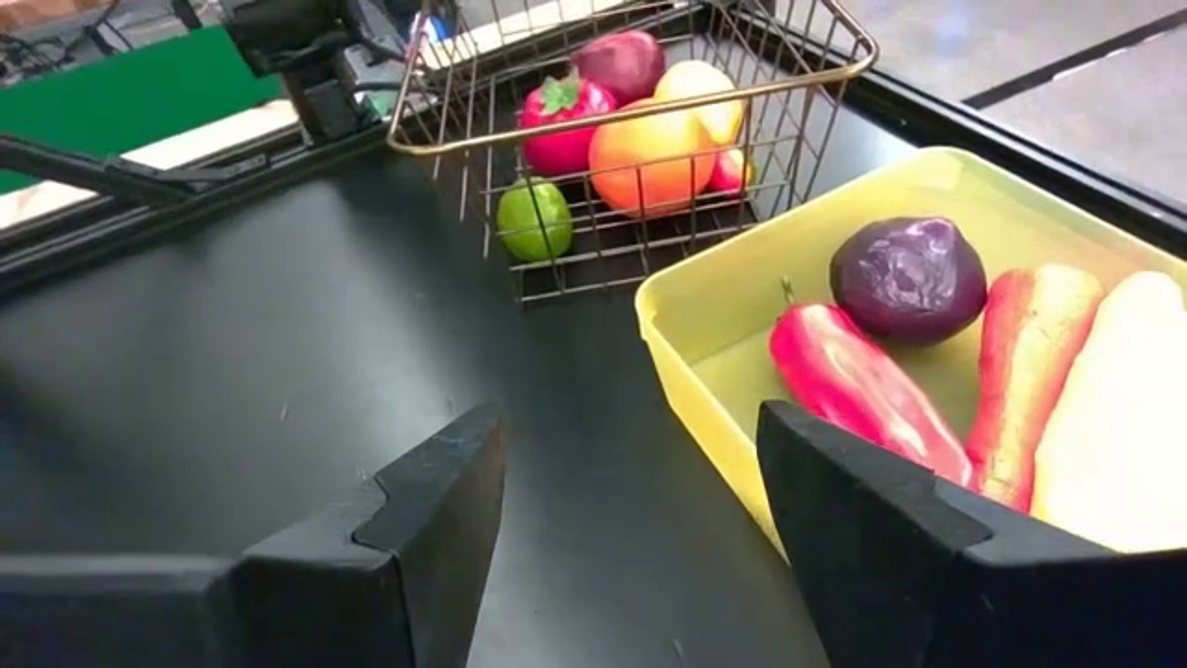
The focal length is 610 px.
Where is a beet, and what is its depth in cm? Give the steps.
Pixel: (911, 275)
Edge pixels: (907, 218), (907, 346)
Span in pixels = 346 - 218 = 128 px
Actual span: about 5.9 cm
Depth = focal length * actual span / span in pixels = 610 * 5.9 / 128 = 28.1 cm
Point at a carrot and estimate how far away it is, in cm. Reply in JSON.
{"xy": [1030, 362], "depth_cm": 24.4}
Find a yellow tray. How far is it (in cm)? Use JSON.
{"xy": [789, 234], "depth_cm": 28.9}
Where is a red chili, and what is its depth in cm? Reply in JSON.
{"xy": [863, 386], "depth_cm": 25.5}
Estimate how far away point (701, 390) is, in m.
0.231
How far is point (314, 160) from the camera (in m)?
0.506
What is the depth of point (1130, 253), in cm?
23.8
